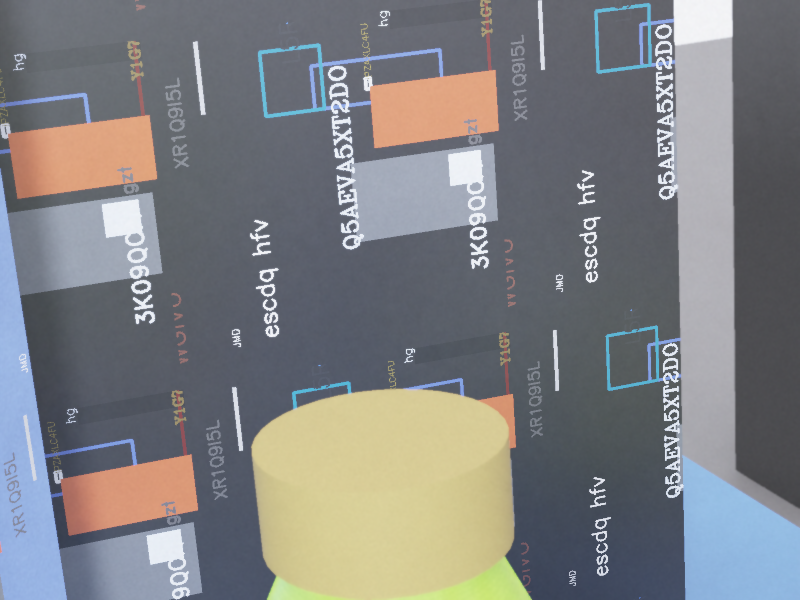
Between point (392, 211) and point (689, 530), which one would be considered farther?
point (689, 530)

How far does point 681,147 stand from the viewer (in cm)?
398.6

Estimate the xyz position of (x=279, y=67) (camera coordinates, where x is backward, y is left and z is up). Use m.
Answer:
(-0.353, 0.026, 0.051)

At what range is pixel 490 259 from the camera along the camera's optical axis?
381mm

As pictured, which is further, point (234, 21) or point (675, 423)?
point (675, 423)

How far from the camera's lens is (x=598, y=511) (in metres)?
0.410

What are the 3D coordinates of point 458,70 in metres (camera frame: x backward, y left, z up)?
(-0.366, -0.013, 0.052)

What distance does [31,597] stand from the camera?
0.337 m

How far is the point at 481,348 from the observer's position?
15.25 inches

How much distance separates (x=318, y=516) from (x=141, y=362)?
193mm

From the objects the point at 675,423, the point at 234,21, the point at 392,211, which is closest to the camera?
the point at 234,21

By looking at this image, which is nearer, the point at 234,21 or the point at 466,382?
the point at 234,21

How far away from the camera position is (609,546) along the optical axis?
414 mm

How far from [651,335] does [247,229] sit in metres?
0.108

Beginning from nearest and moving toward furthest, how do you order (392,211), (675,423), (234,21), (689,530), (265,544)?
(265,544) < (234,21) < (392,211) < (675,423) < (689,530)

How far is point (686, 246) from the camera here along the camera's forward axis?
3191 mm

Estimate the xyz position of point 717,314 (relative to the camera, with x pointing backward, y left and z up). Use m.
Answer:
(-2.796, -0.553, -0.025)

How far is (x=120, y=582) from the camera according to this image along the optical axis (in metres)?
0.376

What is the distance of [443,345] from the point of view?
38.4cm

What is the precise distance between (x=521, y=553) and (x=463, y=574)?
23.2cm

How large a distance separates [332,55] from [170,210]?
0.050 meters

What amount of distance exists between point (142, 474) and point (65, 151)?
78mm

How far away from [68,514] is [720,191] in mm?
3307
